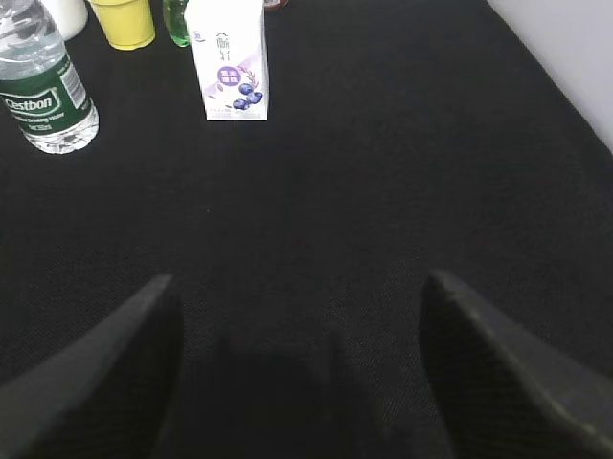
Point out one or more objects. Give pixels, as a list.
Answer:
- milk carton [230, 62]
- yellow cup [124, 18]

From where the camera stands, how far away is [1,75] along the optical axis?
28.4 cm
